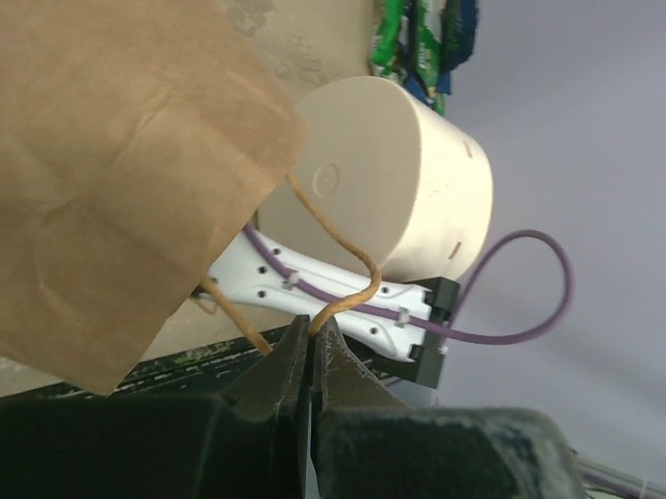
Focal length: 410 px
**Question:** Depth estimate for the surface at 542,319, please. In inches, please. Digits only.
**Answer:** 32.6

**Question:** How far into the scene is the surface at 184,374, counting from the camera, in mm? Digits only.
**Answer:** 471

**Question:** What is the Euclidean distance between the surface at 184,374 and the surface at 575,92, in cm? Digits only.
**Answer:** 83.0

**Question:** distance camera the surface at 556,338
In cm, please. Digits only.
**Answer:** 80.5

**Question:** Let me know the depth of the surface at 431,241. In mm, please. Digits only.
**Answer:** 403

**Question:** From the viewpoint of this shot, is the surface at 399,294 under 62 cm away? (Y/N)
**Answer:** Y.

